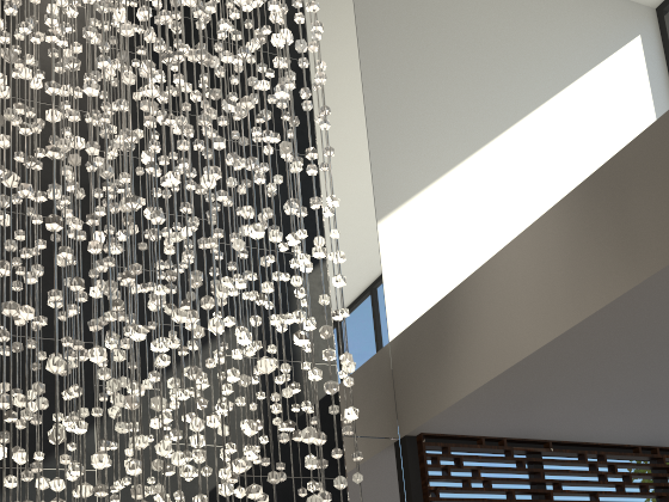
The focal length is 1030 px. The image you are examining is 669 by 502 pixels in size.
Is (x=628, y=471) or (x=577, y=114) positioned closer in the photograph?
(x=628, y=471)

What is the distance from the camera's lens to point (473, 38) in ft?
20.6

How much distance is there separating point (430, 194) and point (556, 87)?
4.38 feet

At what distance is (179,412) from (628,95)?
377cm

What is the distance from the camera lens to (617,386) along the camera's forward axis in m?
4.40

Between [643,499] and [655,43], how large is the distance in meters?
3.21

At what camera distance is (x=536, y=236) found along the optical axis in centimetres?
405

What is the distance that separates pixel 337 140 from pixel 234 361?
4.63 ft

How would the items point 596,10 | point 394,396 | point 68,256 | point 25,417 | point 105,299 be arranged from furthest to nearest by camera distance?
point 596,10 > point 394,396 > point 105,299 > point 68,256 > point 25,417

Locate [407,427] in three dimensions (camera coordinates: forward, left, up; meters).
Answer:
(4.79, -0.34, -0.82)

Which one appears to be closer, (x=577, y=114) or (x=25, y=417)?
(x=25, y=417)

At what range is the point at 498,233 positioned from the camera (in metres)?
5.70

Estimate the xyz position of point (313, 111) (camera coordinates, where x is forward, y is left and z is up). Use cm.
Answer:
(553, 10, 69)

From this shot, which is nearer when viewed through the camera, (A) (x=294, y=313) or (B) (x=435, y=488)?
(A) (x=294, y=313)

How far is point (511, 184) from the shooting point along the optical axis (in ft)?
19.4

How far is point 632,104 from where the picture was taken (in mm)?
6671

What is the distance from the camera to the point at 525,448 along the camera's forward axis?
4.99 metres

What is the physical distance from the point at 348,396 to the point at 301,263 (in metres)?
1.57

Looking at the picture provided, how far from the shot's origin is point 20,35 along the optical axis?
3.77 meters

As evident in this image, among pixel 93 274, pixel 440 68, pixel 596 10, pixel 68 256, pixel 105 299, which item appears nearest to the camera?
pixel 68 256

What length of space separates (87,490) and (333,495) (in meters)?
1.57

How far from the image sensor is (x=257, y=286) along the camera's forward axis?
16.1ft

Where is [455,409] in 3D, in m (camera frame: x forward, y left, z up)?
(4.51, -0.53, -0.69)
